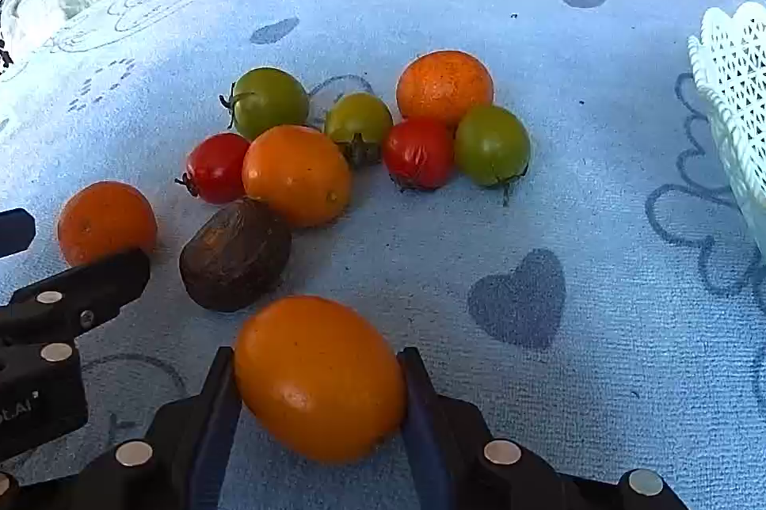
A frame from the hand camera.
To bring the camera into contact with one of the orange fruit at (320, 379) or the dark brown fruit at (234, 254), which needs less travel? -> the orange fruit
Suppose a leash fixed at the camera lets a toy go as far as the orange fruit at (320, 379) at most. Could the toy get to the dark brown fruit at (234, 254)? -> no
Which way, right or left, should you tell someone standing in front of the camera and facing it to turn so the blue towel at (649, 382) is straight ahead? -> left
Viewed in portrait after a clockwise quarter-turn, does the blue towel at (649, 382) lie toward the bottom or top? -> bottom
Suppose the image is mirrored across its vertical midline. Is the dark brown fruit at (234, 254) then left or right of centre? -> right
